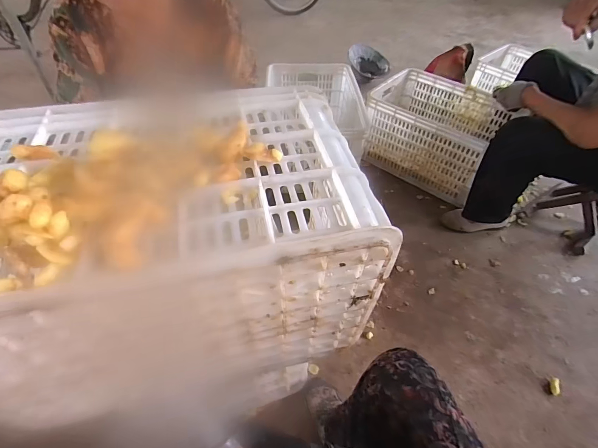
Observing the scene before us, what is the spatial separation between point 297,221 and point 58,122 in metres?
0.335

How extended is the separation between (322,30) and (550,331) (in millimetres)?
2066

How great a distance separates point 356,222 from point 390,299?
66.6cm

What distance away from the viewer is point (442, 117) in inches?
49.99

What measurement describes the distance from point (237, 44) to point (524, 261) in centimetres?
101.9

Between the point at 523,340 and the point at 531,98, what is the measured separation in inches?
25.27

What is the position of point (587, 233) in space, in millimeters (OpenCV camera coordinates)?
(872, 29, 950)

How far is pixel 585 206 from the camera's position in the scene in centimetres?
95.0

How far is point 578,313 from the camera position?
2.994ft

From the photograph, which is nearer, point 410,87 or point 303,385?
point 303,385

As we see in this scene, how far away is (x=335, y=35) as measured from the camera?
2.021 metres

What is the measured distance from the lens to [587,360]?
81.4 cm

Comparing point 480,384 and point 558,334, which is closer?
point 480,384

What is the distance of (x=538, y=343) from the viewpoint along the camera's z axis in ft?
2.704

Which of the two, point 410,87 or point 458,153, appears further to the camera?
point 410,87

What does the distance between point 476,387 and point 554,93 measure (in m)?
0.848

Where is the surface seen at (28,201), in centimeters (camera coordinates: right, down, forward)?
(-22.9, -1.9, 26.5)

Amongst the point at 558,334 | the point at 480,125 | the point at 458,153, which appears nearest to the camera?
the point at 558,334

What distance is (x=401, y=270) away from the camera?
973 mm

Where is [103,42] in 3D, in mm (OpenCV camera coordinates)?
(-405, -377, 651)

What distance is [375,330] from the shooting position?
845 millimetres

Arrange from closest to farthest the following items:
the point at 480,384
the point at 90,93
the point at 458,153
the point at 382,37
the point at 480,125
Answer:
the point at 90,93
the point at 480,384
the point at 458,153
the point at 480,125
the point at 382,37

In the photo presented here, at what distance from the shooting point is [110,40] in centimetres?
65.7
